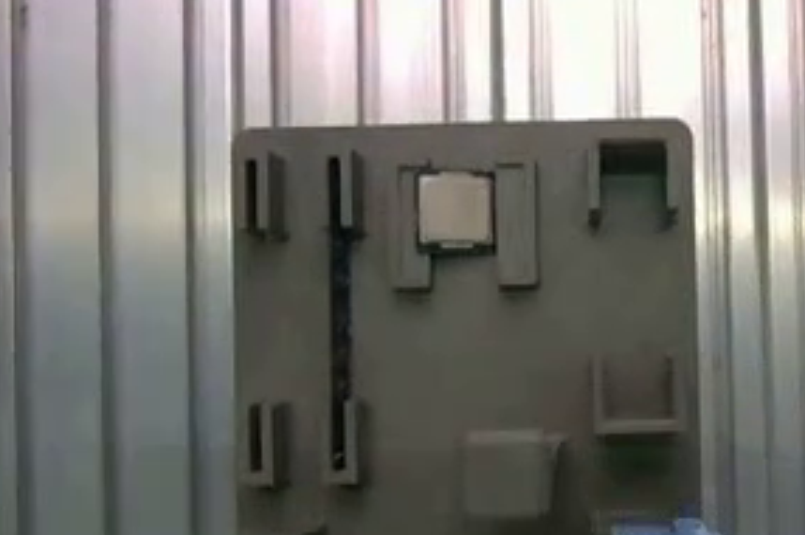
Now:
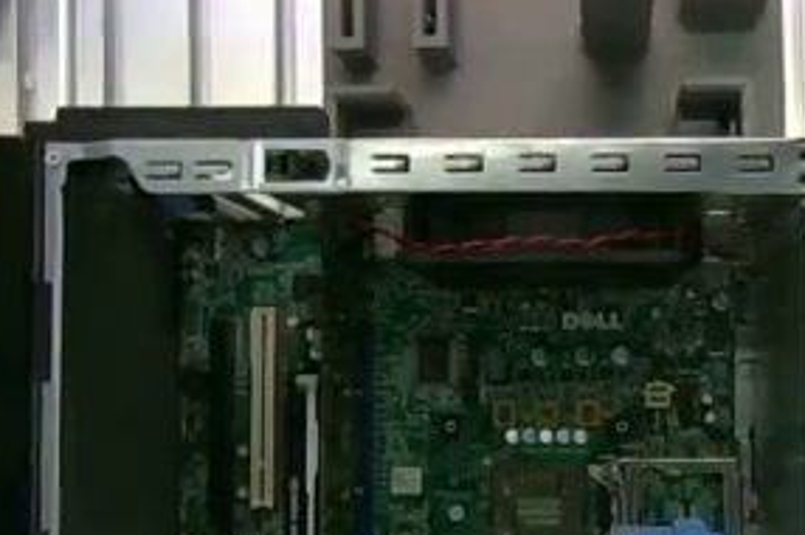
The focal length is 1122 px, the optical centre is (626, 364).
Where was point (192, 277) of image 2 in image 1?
out of view
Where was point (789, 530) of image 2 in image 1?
out of view
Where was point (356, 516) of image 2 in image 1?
out of view
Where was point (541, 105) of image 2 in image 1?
[455, 523]
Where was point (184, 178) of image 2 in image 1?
out of view
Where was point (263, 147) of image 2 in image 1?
out of view
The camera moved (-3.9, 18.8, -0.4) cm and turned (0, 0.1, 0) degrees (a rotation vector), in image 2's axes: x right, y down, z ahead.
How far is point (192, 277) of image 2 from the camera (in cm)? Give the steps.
Match in image 1: out of view, so can't triangulate
Depth ~ 48.8 cm
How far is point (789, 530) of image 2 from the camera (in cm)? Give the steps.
Match in image 1: out of view, so can't triangulate
Depth ~ 39.1 cm
